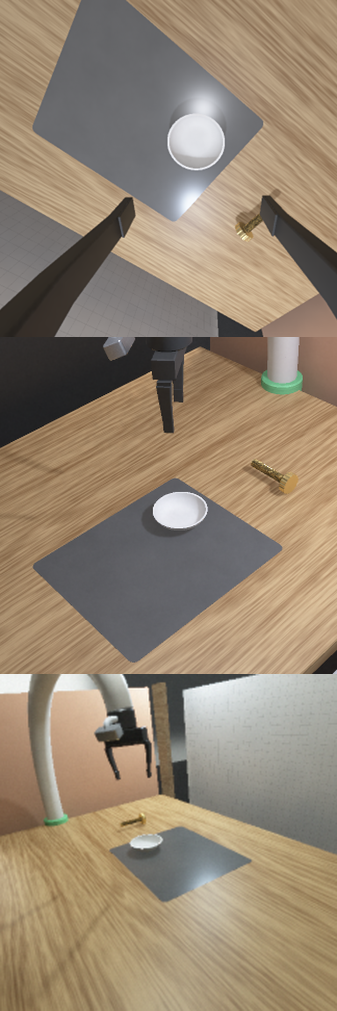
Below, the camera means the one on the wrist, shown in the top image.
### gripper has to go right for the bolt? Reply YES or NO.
YES

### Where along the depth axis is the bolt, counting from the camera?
I'd say 13.6 inches.

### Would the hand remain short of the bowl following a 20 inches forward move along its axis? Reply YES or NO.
NO

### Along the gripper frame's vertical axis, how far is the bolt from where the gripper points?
Move 6.6 inches down.

